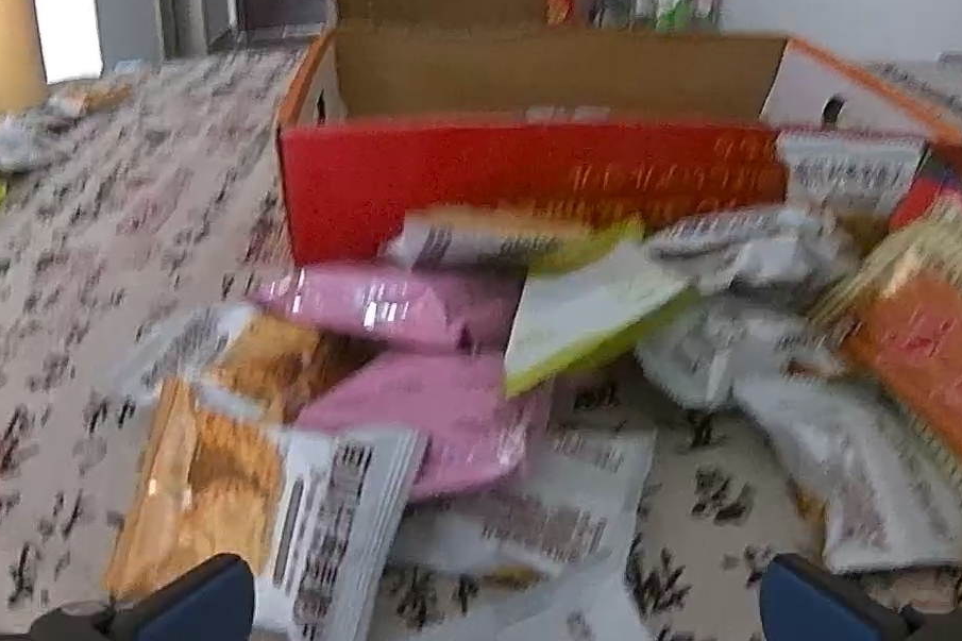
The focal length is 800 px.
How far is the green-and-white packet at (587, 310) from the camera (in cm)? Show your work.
Actual span ~ 5.3 cm
Edges: (508, 341), (685, 274)
Apparent span = sqrt((685 - 508)**2 + (341 - 274)**2) = 189 px
Distance = focal length * actual span / apparent span = 800 * 5.3 / 189 = 22.4 cm
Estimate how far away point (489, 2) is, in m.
1.231
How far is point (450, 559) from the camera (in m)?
0.200
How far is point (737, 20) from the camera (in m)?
1.922
